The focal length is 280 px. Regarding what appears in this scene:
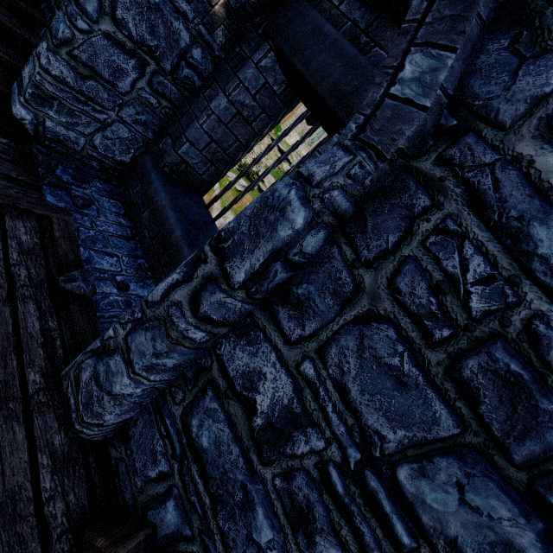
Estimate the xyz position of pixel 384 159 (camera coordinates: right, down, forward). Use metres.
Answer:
(0.49, -0.53, 1.24)

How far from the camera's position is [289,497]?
1335 mm

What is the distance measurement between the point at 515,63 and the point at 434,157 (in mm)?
444

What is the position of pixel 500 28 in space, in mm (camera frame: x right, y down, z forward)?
(936, -1033, 1154)

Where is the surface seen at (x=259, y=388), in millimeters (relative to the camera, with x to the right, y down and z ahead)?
(-90, 599, 1479)

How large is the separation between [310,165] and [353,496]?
1.50 m

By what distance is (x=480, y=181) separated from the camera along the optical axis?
3.68 feet

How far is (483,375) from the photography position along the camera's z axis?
1044mm

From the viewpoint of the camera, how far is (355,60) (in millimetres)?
2451

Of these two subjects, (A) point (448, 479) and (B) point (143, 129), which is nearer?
(A) point (448, 479)

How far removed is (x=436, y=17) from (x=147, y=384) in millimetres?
2331

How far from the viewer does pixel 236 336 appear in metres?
1.59

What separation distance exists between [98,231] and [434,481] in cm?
372

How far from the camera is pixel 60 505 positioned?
5.46 ft

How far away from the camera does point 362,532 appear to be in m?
1.17

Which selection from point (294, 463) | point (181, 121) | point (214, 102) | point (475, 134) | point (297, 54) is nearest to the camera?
point (475, 134)

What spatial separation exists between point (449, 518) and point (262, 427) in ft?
2.76

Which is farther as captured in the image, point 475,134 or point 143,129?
point 143,129

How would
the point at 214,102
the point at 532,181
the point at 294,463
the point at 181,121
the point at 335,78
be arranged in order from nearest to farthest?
the point at 532,181 < the point at 294,463 < the point at 335,78 < the point at 214,102 < the point at 181,121

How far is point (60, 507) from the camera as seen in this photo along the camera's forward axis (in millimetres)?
1658

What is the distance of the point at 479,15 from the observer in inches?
44.3

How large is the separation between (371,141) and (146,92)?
3.27m

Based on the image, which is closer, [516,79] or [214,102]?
[516,79]
